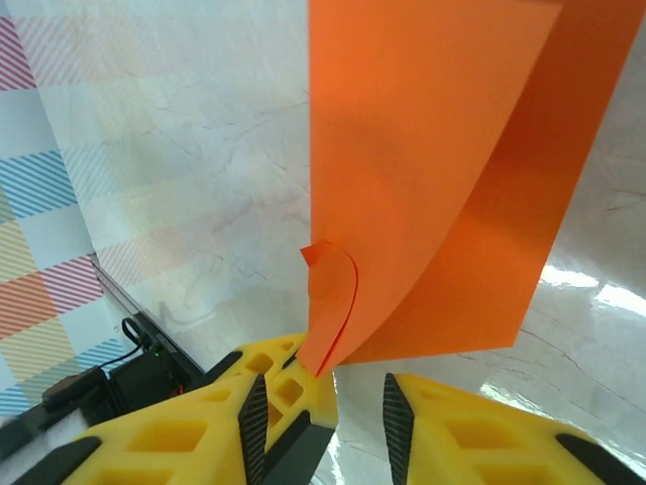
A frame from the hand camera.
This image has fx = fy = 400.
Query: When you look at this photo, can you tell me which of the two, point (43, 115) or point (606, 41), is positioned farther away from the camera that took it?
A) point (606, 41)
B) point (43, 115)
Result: B)
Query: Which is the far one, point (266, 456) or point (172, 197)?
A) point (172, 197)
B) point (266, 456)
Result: A)
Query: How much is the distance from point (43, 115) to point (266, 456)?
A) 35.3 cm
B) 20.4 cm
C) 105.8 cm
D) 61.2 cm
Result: D)
